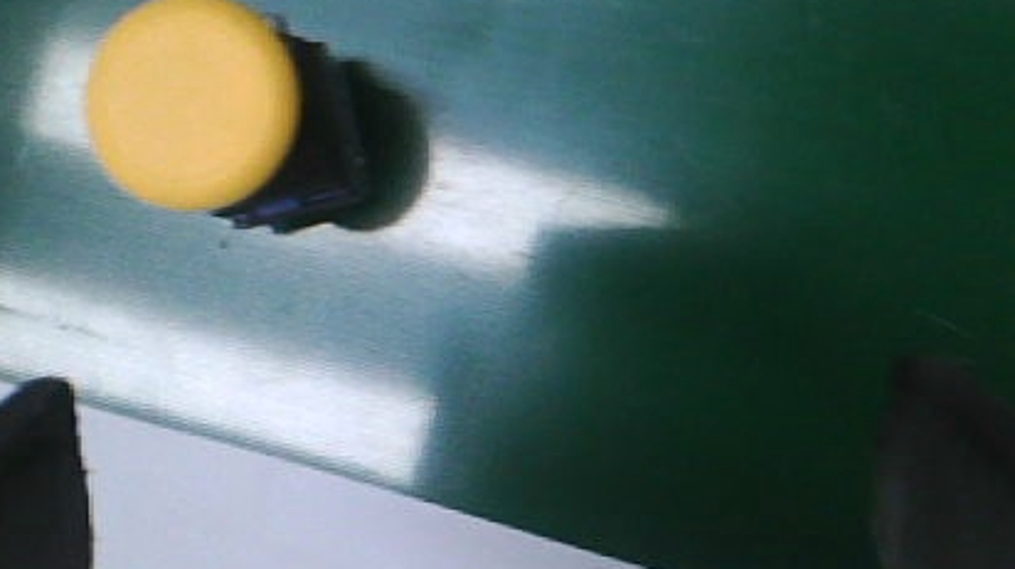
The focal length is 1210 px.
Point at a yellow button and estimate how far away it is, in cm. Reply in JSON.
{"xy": [195, 97], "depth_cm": 18.9}
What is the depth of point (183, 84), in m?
0.19
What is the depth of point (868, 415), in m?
0.26
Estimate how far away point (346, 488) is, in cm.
34.1
